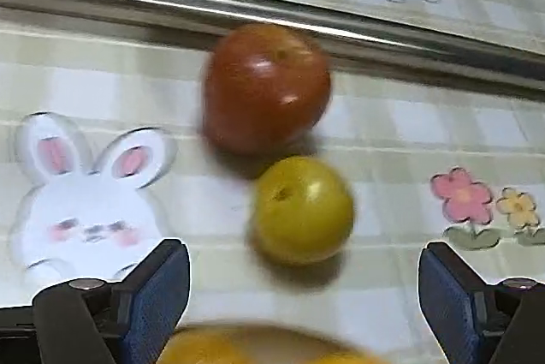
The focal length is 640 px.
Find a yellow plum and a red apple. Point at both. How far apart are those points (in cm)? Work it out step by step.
Yellow plum: at (303, 210), depth ≈ 27.2 cm
Red apple: at (265, 89), depth ≈ 29.3 cm
Offset in the image plane ≈ 5.5 cm
Depth offset = 29.3 - 27.2 = 2.1 cm
Total distance = √(offset in the image plane² + depth offset²) = √(5.5² + 2.1²) = 5.9 cm
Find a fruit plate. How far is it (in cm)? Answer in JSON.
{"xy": [226, 331], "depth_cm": 23.1}
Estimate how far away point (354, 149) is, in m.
0.357
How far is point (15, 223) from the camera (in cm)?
25.4
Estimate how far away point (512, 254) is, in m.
0.345
